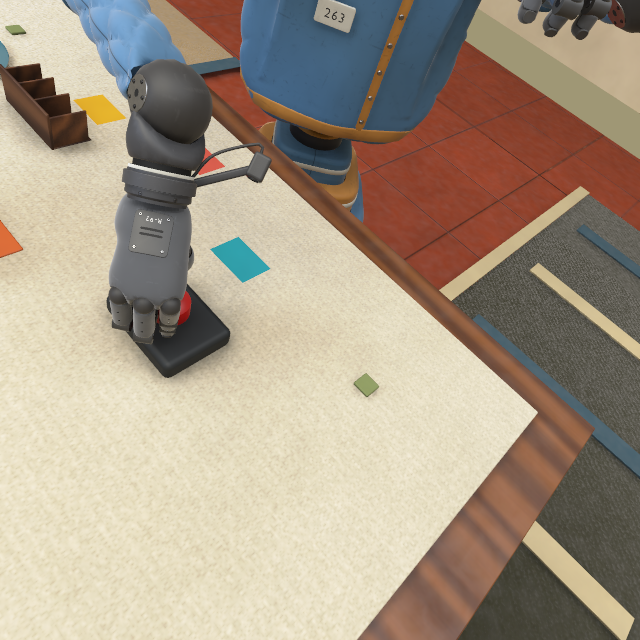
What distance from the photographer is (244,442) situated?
1.735 feet

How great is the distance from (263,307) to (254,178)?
0.635ft

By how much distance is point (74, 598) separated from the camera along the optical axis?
1.346ft

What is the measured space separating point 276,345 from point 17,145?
0.461m

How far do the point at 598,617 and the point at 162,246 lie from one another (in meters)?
1.439

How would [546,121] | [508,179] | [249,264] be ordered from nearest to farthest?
[249,264] → [508,179] → [546,121]

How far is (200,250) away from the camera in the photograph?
673 mm

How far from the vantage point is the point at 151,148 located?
43.1cm

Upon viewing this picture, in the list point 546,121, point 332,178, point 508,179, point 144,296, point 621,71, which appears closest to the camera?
point 144,296

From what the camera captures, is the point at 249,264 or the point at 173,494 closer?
the point at 173,494

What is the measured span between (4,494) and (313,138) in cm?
93.6

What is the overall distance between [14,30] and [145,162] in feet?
2.112

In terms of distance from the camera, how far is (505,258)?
6.865 feet

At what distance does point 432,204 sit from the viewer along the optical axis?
7.363 ft

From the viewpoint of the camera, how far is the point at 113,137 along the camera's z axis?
761 mm

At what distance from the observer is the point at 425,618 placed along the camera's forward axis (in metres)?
0.481

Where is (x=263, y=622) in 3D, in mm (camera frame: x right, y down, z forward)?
(-49, 261, 436)

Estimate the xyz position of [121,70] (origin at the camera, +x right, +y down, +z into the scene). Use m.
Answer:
(-0.174, -0.219, 0.444)

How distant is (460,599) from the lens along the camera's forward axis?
0.500 meters

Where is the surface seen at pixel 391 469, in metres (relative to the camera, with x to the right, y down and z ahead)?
(0.079, 0.164, 0.556)

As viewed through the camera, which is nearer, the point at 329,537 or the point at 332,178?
the point at 329,537

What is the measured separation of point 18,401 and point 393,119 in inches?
33.27

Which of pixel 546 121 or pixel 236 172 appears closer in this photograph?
pixel 236 172
